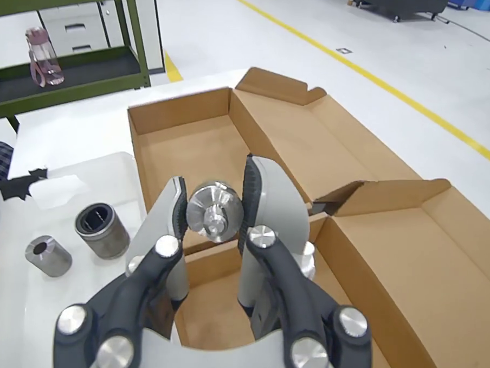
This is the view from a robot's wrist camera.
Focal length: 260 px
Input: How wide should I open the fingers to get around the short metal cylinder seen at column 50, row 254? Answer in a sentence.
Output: Side to side, the width of the short metal cylinder seen at column 50, row 254 is about 0.038 meters.
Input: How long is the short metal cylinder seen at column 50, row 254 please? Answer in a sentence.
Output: End to end, the short metal cylinder seen at column 50, row 254 spans about 0.061 meters.
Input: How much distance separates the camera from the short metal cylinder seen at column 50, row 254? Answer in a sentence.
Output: The distance from the camera to the short metal cylinder seen at column 50, row 254 is 0.324 meters.
